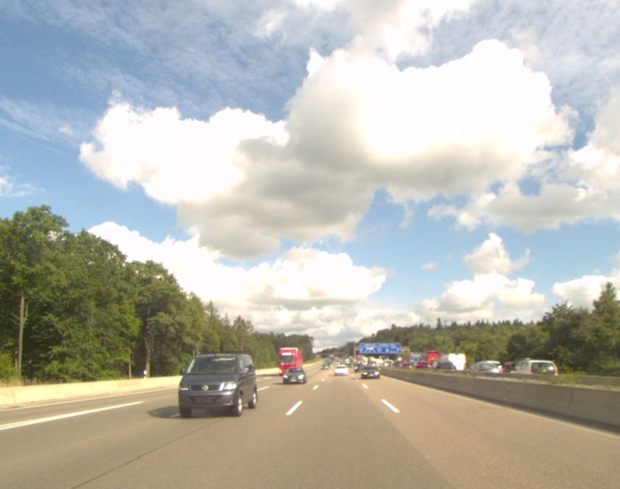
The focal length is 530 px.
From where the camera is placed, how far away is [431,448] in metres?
9.38

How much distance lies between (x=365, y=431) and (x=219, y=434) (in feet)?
11.8

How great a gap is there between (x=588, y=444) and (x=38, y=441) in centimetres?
1215

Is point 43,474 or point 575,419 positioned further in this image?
point 575,419

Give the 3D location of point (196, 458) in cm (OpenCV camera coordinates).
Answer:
(-212, 395, 929)

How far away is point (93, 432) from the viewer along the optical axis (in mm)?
13375

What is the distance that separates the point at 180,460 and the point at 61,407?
1657 centimetres

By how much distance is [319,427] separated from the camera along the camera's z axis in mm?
13138

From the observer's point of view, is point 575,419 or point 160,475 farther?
point 575,419

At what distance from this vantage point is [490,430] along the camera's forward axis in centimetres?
1185

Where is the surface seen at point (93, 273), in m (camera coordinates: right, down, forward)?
(-32.23, 5.00, 81.85)

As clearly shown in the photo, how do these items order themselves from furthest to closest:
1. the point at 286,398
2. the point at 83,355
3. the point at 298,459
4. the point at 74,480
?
1. the point at 83,355
2. the point at 286,398
3. the point at 298,459
4. the point at 74,480

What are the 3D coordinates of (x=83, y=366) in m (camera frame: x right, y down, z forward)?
(-32.52, 17.82, 75.84)

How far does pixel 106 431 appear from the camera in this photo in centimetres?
1377

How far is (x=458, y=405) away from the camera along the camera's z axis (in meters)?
18.7

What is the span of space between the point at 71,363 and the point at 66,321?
740 cm

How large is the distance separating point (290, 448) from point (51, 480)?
4.29 metres

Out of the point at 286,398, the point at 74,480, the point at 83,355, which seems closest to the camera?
the point at 74,480

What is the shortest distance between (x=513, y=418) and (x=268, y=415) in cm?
785

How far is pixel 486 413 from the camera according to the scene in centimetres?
1560

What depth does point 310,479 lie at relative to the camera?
713 centimetres

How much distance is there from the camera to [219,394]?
1542 centimetres
